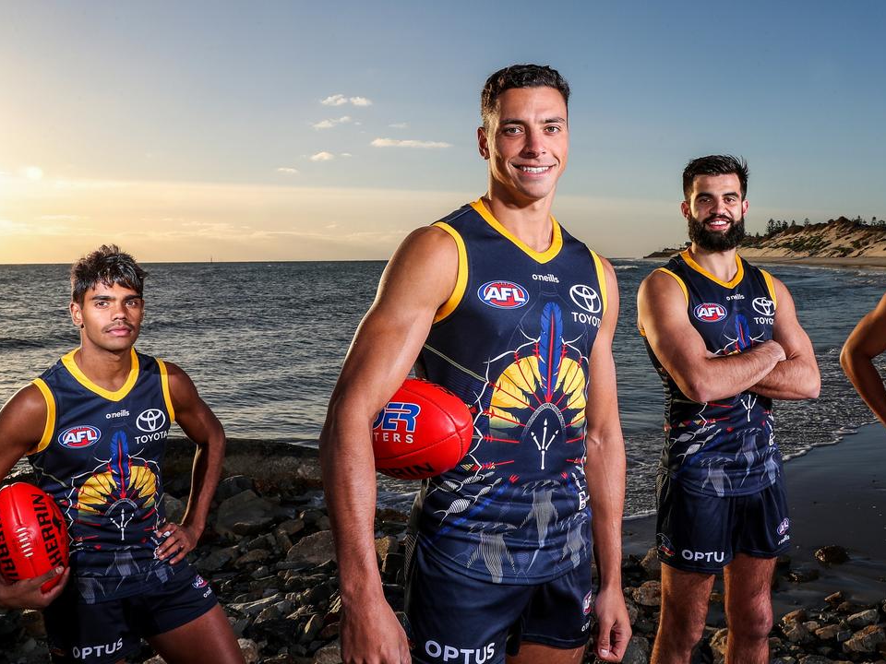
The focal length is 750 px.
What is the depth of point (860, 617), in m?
5.000
